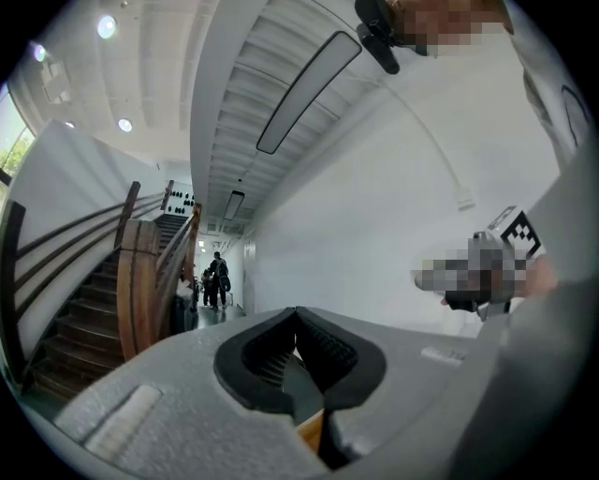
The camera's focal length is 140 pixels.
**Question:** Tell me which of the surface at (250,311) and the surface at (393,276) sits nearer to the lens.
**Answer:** That's the surface at (393,276).

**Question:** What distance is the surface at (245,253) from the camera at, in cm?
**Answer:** It's about 362 centimeters away.

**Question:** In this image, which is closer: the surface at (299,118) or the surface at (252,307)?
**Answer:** The surface at (299,118) is closest.

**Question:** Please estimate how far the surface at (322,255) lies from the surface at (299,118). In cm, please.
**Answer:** They're about 147 centimeters apart.

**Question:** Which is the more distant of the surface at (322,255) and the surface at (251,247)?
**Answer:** The surface at (251,247), it's more distant.

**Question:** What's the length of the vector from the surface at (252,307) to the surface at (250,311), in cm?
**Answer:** 20 centimeters or so.

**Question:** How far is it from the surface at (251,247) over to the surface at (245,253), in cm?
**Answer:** ~50 centimeters

